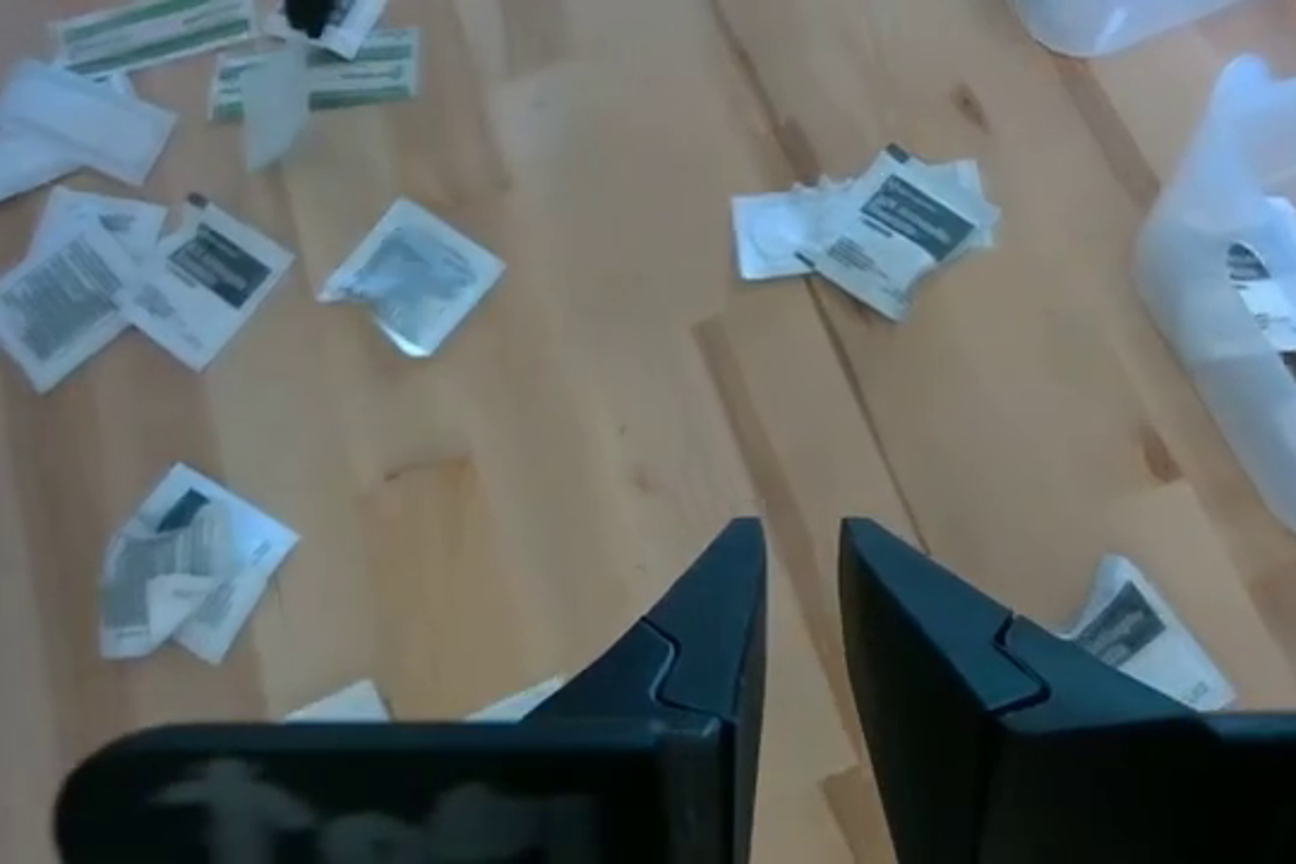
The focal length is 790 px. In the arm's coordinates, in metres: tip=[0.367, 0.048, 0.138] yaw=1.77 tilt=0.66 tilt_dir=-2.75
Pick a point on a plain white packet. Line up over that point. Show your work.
Plain white packet: at (104, 128)
Spot straight below the gripper: (845, 614)
Offset right in the picture ≈ -0.297 m
Offset up in the picture ≈ 0.196 m
Picture right, in the arm's axes = (cos(yaw), sin(yaw)) = (cos(1.77), sin(1.77)) = (-0.198, 0.980)
Picture up, in the arm's axes = (-sin(yaw), cos(yaw)) = (-0.980, -0.198)
Move = offset right × picture right + offset up × picture up = -0.297 × (-0.198, 0.980) + 0.196 × (-0.980, -0.198) = (-0.133, -0.330) m
Target = tip + move = (0.367, 0.048) + (-0.133, -0.330) = (0.234, -0.282) m
Distance to move = √((-0.133)² + (-0.330)²) = 0.356 m
Lined up to begin with (within 0.02 m)? 0.356 ≥ 0.02, so no
